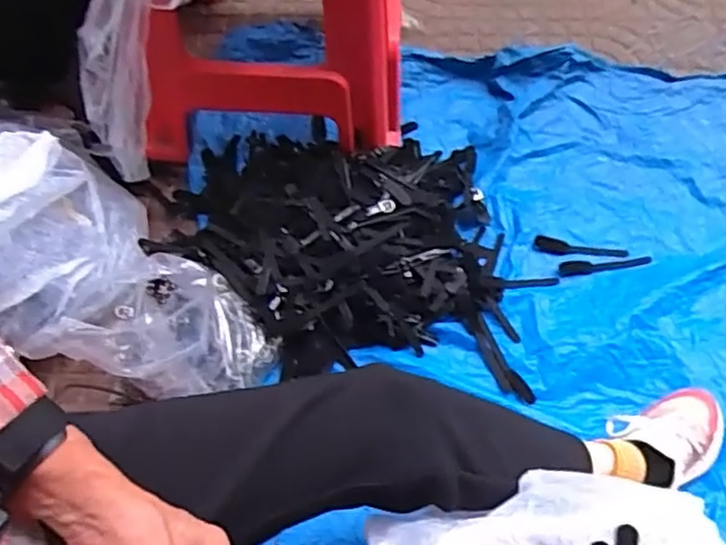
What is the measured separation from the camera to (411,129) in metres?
1.129

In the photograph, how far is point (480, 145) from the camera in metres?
1.124

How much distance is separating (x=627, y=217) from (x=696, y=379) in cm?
28.4

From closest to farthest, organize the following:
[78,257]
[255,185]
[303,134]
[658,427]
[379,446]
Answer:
[379,446] < [658,427] < [78,257] < [255,185] < [303,134]

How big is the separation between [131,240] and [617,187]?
755mm

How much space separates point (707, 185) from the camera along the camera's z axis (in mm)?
1117

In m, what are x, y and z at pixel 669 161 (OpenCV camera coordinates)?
(0.505, -0.183, 1.135)

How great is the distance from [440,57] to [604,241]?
1.441ft

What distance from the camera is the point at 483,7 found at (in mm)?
1329

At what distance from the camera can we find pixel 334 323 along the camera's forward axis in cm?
91.1

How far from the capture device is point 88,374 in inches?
32.49

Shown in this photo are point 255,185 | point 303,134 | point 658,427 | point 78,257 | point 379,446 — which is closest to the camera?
point 379,446

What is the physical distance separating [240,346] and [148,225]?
0.282 m

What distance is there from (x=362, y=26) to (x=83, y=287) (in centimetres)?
55.7

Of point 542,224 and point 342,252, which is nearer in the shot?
point 342,252

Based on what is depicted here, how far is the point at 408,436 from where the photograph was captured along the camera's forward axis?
57.2cm

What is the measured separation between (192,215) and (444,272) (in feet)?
1.266

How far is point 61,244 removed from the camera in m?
0.862

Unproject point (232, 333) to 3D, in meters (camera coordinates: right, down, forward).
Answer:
(-0.169, 0.079, 0.889)

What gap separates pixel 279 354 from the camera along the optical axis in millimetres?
906

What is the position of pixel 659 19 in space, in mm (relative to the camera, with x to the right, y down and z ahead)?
(562, -479, 1302)

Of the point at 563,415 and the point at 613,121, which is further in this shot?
the point at 613,121

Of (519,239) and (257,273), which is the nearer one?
(257,273)
